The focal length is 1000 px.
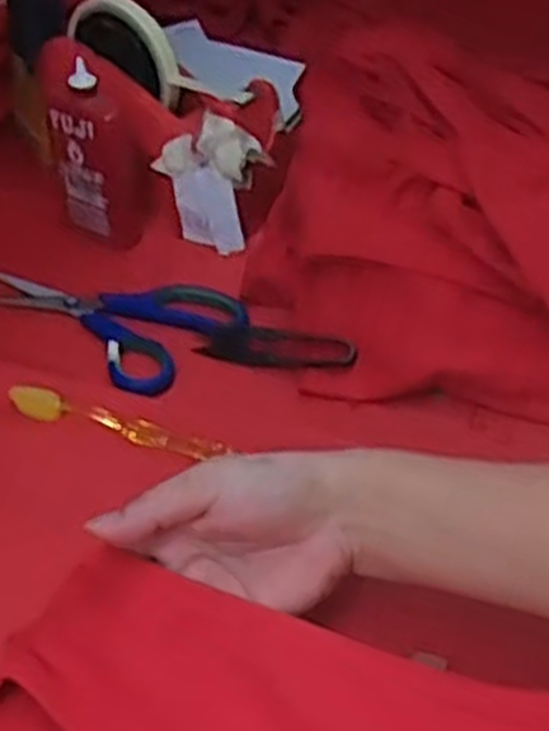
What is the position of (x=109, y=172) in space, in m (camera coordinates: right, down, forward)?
(-0.108, -0.125, 0.684)

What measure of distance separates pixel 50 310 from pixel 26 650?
0.872 ft

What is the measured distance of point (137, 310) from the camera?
645 mm

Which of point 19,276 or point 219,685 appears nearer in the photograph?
point 219,685

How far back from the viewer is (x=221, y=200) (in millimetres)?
689

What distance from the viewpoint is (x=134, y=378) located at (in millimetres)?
595

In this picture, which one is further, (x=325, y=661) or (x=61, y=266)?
(x=61, y=266)

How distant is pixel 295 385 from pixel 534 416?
14.0 centimetres

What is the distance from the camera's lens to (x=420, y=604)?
0.461 meters

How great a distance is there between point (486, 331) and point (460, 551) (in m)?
0.199

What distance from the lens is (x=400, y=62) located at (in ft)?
2.181

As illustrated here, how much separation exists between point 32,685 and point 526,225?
1.219 feet

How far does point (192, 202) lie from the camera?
0.699 meters

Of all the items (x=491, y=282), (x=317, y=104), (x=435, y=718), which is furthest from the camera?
(x=317, y=104)

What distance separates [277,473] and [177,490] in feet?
0.146

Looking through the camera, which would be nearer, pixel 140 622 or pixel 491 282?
pixel 140 622

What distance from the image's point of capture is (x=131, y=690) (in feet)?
1.391

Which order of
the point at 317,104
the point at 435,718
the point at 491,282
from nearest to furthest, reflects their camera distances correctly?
the point at 435,718 < the point at 491,282 < the point at 317,104

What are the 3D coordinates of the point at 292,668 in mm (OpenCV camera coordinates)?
(8, 132, 425)

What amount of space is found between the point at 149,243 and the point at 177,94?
0.100 m

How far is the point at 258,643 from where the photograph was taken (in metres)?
0.432

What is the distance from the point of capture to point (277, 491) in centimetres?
43.5

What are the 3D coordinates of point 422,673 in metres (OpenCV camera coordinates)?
(0.065, 0.135, 0.427)
